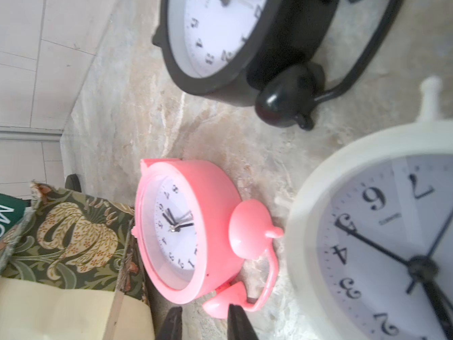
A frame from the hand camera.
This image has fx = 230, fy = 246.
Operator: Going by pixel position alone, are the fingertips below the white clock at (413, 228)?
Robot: yes
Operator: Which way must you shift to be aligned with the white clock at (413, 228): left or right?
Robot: right
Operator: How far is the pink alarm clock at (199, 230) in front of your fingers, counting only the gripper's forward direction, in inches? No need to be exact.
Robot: 2
